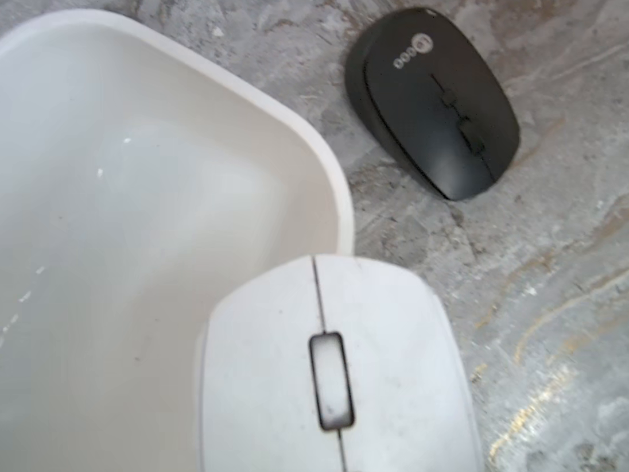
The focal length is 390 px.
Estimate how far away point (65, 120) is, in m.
0.171
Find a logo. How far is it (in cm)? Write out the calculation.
Pixel: (420, 42)
Edge pixels: (395, 58), (431, 37)
Size in pixels = √((431 − 395)² + (58 − 37)²) = 42 px
Actual size ≈ 1.9 cm
Depth = focal length × actual size ÷ size in pixels = 390 × 1.9 ÷ 42 = 17.6 cm
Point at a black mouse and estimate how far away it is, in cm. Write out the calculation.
Pixel: (428, 99)
Edge pixels: (372, 25), (494, 182)
Size in pixels = √((494 − 372)² + (182 − 25)²) = 199 px
Actual size ≈ 9.2 cm
Depth = focal length × actual size ÷ size in pixels = 390 × 9.2 ÷ 199 = 18.0 cm
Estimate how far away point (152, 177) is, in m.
0.206
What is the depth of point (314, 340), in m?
0.074
